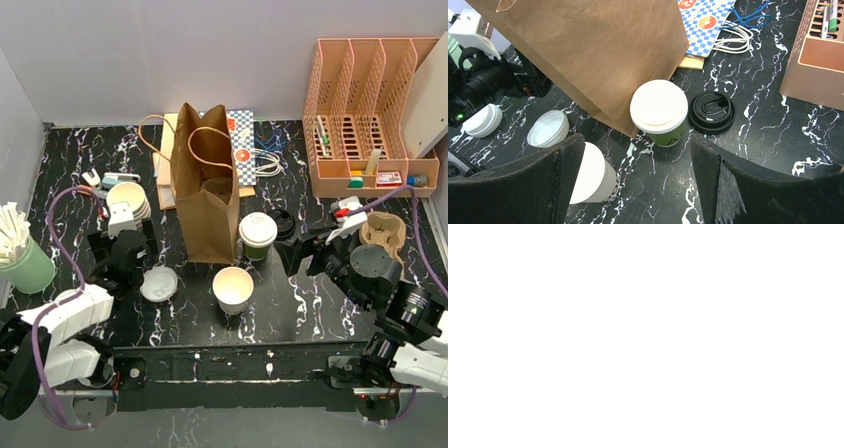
<question>From where the camera stands, is the black lid near x=712, y=112 or the surface at x=608, y=99 closer?</question>
<answer>The surface at x=608, y=99</answer>
<question>Range to the surface at x=594, y=62?</question>
<answer>24.9 cm</answer>
<question>Can you tell how far the surface at x=742, y=208 is from the camera?</question>
<answer>7.2 cm</answer>
<question>Does the surface at x=526, y=214 fall at a range of less than 20 cm from the camera?</question>
<answer>Yes</answer>
<question>How far into the scene is the surface at x=794, y=99, counting from the camera?</question>
<answer>38.7 cm</answer>
